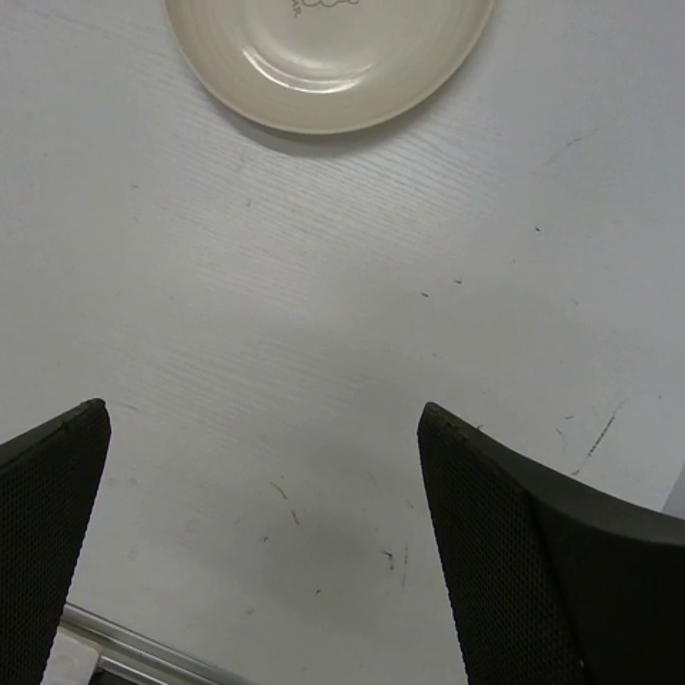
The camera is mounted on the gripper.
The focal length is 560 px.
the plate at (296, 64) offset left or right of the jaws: 1.1 cm right
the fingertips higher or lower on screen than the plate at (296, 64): lower
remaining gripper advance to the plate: 27.8 cm
